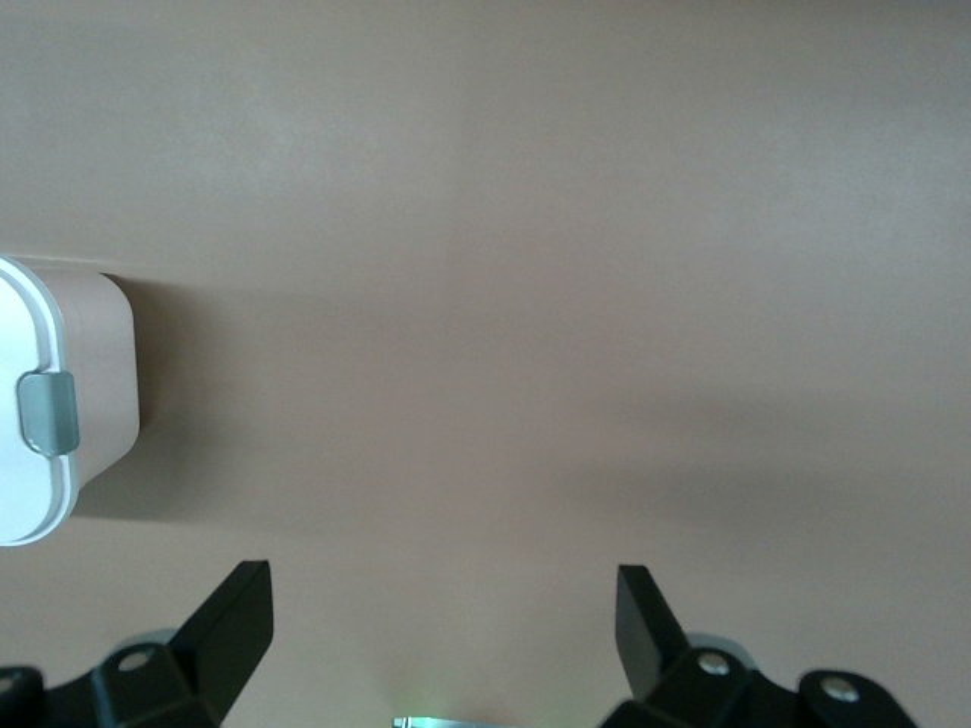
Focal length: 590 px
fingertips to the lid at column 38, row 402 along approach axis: 27.8cm
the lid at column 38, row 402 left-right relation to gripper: left
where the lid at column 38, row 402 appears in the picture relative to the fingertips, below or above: above
